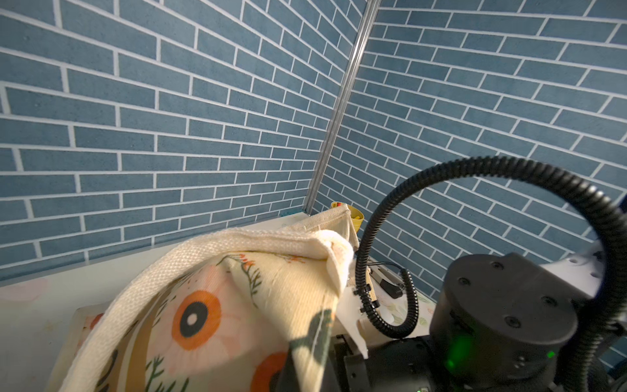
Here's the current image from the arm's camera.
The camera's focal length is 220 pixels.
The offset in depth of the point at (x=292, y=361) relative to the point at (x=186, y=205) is -51 cm.
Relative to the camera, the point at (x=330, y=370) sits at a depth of 7 cm.
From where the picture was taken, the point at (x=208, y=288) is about 11 cm away.
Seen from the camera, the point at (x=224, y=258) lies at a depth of 12 cm.
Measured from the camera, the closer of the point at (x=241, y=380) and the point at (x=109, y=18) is the point at (x=241, y=380).
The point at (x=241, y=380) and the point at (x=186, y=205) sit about 58 cm from each other.
